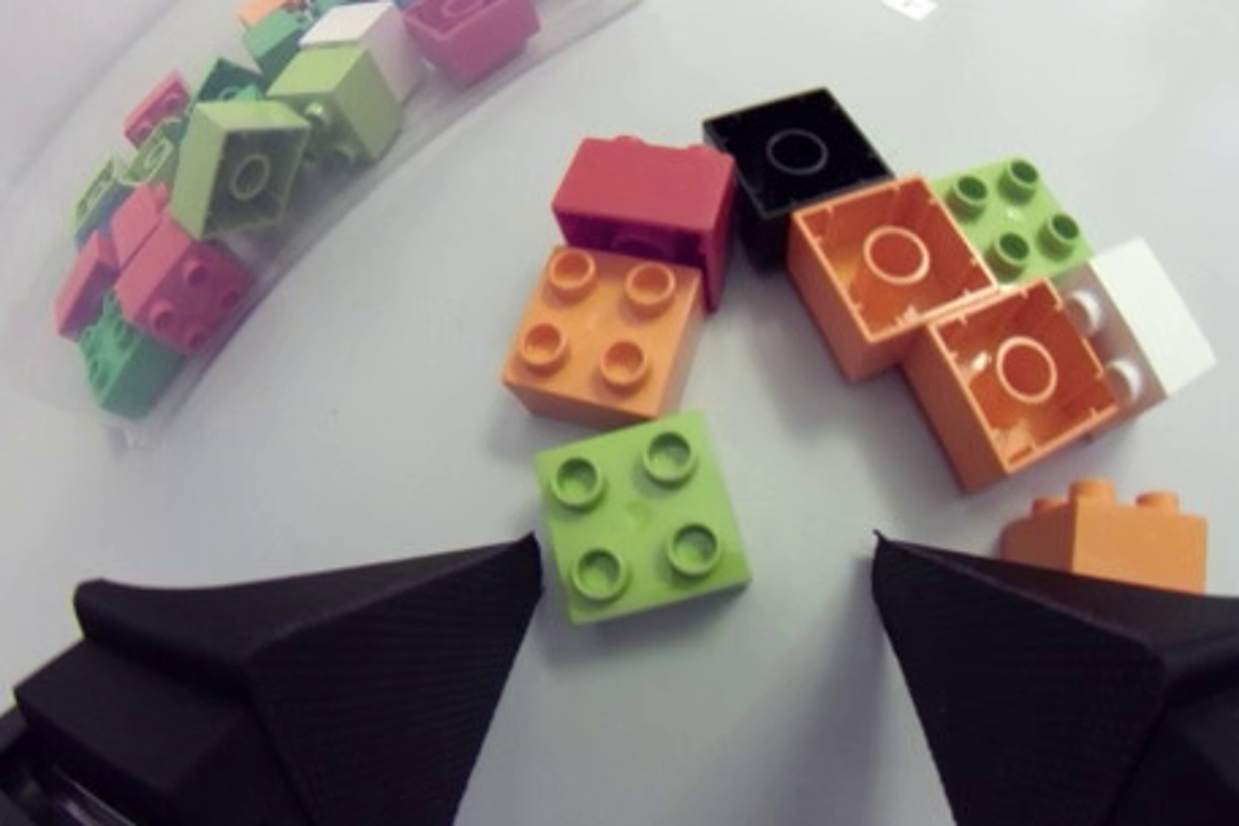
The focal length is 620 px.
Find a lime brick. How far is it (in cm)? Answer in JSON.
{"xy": [645, 517], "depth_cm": 10.2}
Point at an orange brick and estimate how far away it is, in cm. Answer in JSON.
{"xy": [1109, 539], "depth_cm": 8.4}
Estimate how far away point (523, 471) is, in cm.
12.5
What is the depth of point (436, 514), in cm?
12.3
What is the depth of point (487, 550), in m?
0.093
